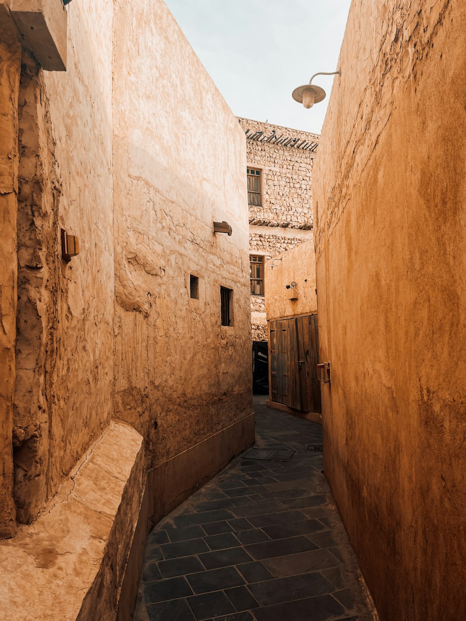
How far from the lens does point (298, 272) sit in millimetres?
10250

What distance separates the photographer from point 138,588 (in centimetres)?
303

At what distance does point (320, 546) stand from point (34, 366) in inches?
121

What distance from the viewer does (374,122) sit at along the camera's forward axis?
2.48 metres

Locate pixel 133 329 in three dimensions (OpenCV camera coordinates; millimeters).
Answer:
(-876, 165, 3988)

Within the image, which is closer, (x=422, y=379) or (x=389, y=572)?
(x=422, y=379)

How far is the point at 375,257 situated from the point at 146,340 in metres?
2.41

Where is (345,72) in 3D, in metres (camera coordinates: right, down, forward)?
(0.89, -1.87, 3.55)

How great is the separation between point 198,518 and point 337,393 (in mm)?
1809

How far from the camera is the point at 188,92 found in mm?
5504

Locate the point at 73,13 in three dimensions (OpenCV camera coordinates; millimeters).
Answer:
(-814, -1517, 2301)

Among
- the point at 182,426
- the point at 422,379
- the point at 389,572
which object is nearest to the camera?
the point at 422,379

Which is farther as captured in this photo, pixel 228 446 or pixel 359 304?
pixel 228 446

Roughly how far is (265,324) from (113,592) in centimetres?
1391

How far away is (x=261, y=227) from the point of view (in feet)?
53.3

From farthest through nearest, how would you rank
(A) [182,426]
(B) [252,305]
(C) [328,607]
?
(B) [252,305]
(A) [182,426]
(C) [328,607]

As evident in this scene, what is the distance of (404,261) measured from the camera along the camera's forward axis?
6.26ft

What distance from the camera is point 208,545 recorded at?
3775 millimetres

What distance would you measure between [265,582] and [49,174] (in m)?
2.97

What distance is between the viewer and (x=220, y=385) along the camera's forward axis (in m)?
6.30

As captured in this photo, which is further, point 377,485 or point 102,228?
point 102,228

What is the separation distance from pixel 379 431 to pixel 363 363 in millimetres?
527

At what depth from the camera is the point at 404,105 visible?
1.91 meters
